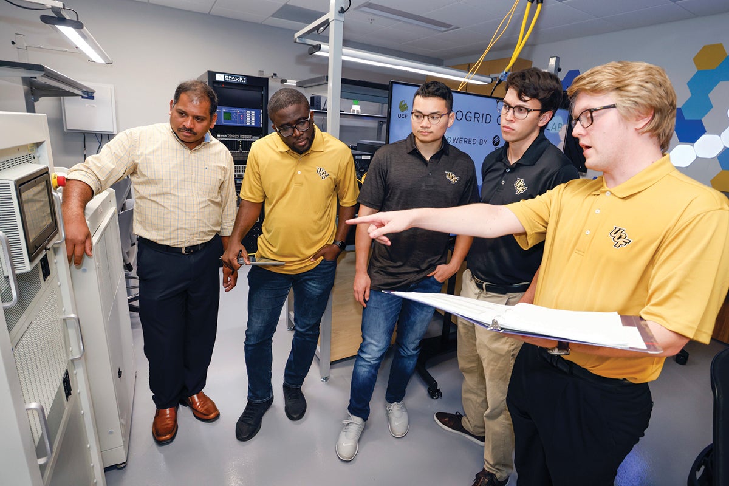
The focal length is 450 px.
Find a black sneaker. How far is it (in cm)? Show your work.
Pixel: (456, 426)
Endpoints: (435, 412), (482, 442)
Apparent size = sqrt((482 - 435)^2 + (442 - 412)^2) = 56 px
Real size: about 23.8 cm
Depth = focal length * real size / apparent size = 450 * 23.8 / 56 = 191.2 cm
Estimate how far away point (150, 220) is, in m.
1.57
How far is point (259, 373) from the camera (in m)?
1.81
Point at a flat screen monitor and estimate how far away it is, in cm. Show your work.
Pixel: (466, 124)
Endpoints: (389, 110), (564, 138)
Apparent size = sqrt((564 - 389)^2 + (138 - 110)^2) = 177 px
Real size: about 101.4 cm
Depth = focal length * real size / apparent size = 450 * 101.4 / 177 = 257.8 cm
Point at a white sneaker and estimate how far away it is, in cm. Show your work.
Pixel: (350, 438)
Endpoints: (343, 460), (356, 416)
Apparent size = sqrt((356 - 343)^2 + (460 - 416)^2) = 46 px
Real size: about 17.7 cm
Depth = focal length * real size / apparent size = 450 * 17.7 / 46 = 173.2 cm
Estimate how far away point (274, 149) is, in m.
1.63
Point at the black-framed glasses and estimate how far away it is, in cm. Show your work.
Pixel: (588, 116)
Endpoints: (571, 124), (613, 103)
Apparent size = sqrt((613 - 571)^2 + (124 - 103)^2) = 47 px
Real size: about 11.0 cm
Depth = focal length * real size / apparent size = 450 * 11.0 / 47 = 105.3 cm
